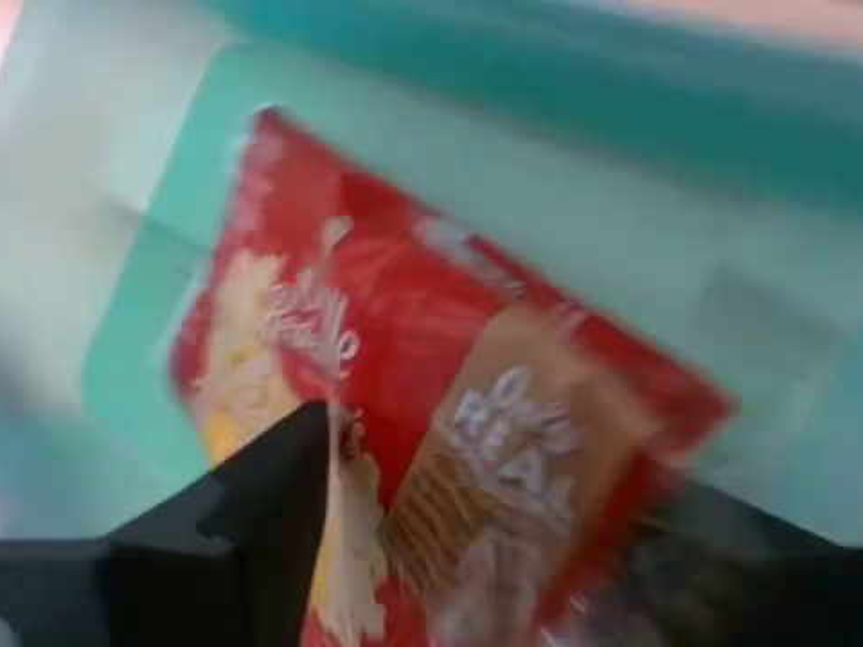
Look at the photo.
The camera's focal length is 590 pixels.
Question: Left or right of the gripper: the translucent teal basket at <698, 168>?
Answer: right

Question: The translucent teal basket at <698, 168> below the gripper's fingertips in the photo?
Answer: no

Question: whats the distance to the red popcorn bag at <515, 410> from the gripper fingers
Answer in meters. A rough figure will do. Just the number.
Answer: 0.02

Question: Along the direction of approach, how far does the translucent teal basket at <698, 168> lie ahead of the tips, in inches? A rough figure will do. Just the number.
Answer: 3

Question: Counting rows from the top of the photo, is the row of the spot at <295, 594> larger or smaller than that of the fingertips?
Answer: larger

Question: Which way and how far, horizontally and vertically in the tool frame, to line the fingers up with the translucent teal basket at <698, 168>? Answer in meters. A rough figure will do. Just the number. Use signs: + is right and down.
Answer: [0.08, -0.04]

